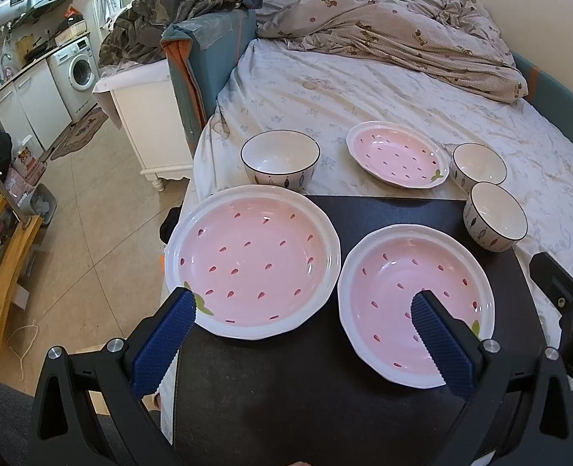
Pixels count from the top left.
From the look of it, the black rectangular table at <322, 416> is 20.1 cm from the camera.
Of the spot at <356, 406> and the spot at <314, 134>, the one sitting further away is the spot at <314, 134>.
In camera coordinates, the spot at <459, 196> has a depth of 37.3 cm.
In camera coordinates, the spot at <209, 143> has a depth of 43.7 cm.
The spot at <185, 224> lies at roughly 30.3 cm from the camera.
